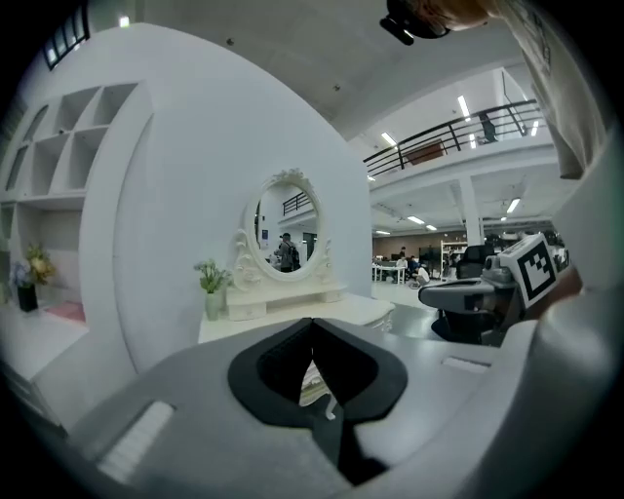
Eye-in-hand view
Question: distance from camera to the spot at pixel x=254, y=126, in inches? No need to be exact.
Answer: about 32 inches

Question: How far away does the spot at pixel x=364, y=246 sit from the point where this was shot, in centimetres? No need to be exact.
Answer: about 137 centimetres

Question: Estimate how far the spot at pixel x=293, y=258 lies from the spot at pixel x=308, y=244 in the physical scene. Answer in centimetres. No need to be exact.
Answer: about 15 centimetres

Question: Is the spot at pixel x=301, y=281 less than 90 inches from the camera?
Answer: yes

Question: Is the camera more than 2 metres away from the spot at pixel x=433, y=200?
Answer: yes

